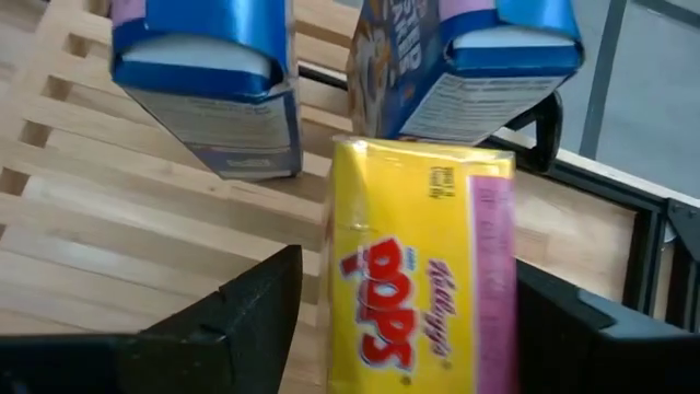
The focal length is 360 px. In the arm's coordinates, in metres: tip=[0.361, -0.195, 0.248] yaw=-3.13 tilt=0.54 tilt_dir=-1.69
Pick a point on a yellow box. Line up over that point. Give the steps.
Yellow box: pixel (421, 257)
Going straight down, the gripper lands at: (389, 258)
Error right in the image: about 0.002 m
Error up in the image: about 0.000 m
Image right, in the arm's axes = (cos(yaw), sin(yaw)) = (cos(-3.13), sin(-3.13)) = (-1.000, -0.012)
Image up, in the arm's axes = (-sin(yaw), cos(yaw)) = (0.012, -1.000)
Move = error right * image right + error up * image up = 0.002 * (-1.000, -0.012) + 0.000 * (0.012, -1.000) = (-0.002, 0.000) m
New position = tip + move = (0.361, -0.195) + (-0.002, 0.000) = (0.359, -0.195) m
Length of the move = sqrt((-0.002)^2 + 0.000^2) = 0.002 m
Already lined up (within 0.02 m)? 0.002 < 0.02, so yes
